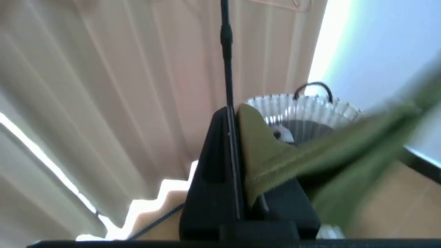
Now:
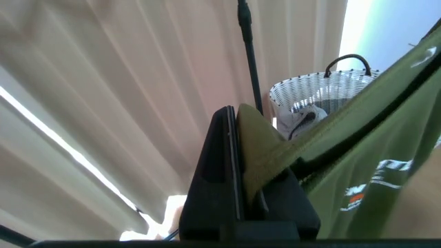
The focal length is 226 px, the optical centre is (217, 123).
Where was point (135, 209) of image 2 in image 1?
[94, 212]
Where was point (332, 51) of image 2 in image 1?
[302, 76]
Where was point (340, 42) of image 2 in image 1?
[310, 70]
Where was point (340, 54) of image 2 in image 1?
[308, 80]
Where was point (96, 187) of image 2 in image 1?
[55, 186]
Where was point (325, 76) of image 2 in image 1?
[294, 99]
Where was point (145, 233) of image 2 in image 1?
[103, 237]
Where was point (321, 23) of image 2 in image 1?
[295, 48]
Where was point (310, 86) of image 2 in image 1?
[280, 106]
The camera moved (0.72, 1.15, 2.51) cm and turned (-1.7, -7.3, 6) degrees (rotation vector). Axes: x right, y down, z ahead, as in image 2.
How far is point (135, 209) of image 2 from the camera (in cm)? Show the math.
Same point in image 1: (94, 212)
Lens distortion: small
Corrected for the turn = (94, 212) rotated by (1.7, 7.3, -6) degrees = (139, 210)
Disparity in x = 139 − 135 = 4 px, too small to triangulate
Depth by eye ≈ 95.7 cm
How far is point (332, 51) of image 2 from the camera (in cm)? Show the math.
Same point in image 1: (302, 76)
Lens distortion: small
Corrected for the turn = (302, 76) rotated by (1.7, 7.3, -6) degrees = (331, 55)
Disparity in y = 55 − 51 = 4 px, too small to triangulate
Depth by eye ≈ 125.7 cm
